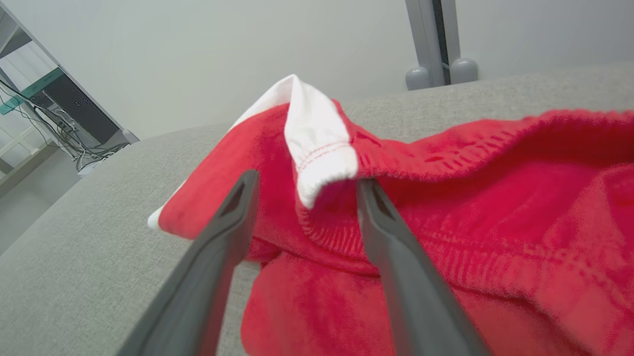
### Please report the distance between the lens and the surface at x=27, y=94. Report lengths in cm. Answer in a sentence.
That's 130.2 cm.

### From this vantage point, how far off is the surface at x=7, y=44? Report lengths in cm. Tell me briefly.
Around 113.8 cm.

### Please verify whether the lens is less than 10 cm from the surface at x=96, y=233.
No.

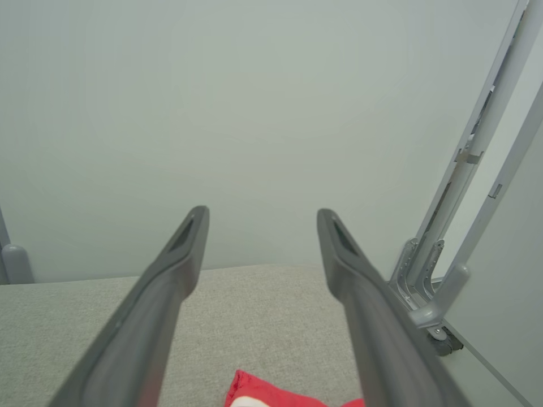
### Please report the distance between the lens and the surface at x=12, y=138. Report lengths in cm. Answer in a sentence.
That's 42.3 cm.

### From this vantage point, how far off is the surface at x=155, y=58? Report lengths in cm. Tell me briefly.
Around 43.6 cm.

### Please verify whether the lens is less than 100 cm from the surface at x=438, y=48.
Yes.

